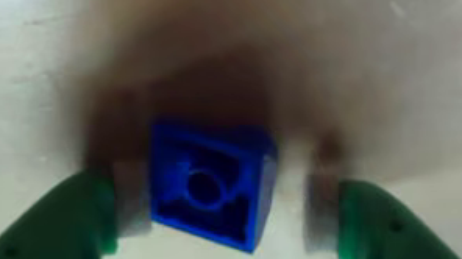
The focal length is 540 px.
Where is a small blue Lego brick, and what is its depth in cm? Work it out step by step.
Pixel: (211, 175)
Edges: (208, 238), (215, 131)
Apparent size = sqrt((215 - 208)^2 + (238 - 131)^2) = 107 px
Actual size: about 2.4 cm
Distance from the camera = focal length * actual size / apparent size = 540 * 2.4 / 107 = 12.1 cm
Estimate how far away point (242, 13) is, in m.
0.113
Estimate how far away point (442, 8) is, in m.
0.113
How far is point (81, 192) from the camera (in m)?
0.111
